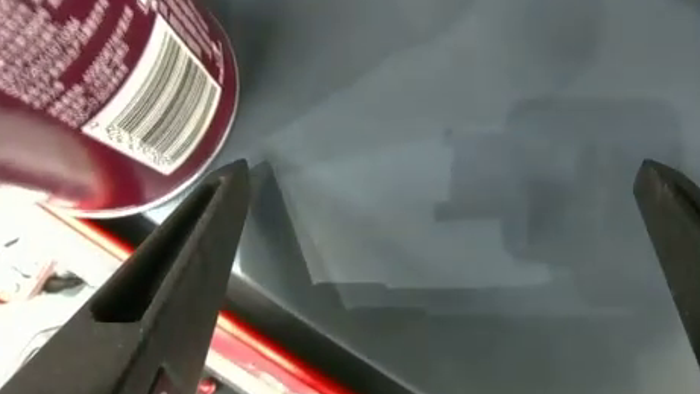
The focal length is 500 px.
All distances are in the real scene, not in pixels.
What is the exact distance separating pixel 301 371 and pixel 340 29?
0.10m

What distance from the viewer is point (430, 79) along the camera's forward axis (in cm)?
14.3

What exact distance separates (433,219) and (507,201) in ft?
0.07

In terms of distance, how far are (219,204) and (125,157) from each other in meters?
0.03

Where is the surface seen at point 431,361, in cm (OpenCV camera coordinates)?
(2.1, 4.3, 13.0)

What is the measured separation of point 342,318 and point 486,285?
3.9cm

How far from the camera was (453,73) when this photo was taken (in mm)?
142

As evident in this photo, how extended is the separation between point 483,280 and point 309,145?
61mm

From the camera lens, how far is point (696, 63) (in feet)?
0.45

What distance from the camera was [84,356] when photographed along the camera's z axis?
76mm

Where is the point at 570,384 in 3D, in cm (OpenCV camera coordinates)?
(5.6, 4.8, 12.3)

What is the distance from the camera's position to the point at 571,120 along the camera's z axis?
13.6cm

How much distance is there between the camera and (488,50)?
14.2 cm

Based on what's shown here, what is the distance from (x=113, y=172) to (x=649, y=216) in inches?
5.05

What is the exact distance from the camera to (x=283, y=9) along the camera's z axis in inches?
5.94

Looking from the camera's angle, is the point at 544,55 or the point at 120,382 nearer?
the point at 120,382

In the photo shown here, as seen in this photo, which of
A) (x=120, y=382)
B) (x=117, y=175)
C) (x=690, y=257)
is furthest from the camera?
(x=117, y=175)

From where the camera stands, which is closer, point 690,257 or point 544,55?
point 690,257

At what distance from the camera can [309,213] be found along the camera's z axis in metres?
0.14

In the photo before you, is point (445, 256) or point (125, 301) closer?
point (125, 301)

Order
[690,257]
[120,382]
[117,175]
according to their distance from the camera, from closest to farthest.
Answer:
[120,382] → [690,257] → [117,175]

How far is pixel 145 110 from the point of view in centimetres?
11.5

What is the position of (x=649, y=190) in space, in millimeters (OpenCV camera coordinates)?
(73, -1, 115)
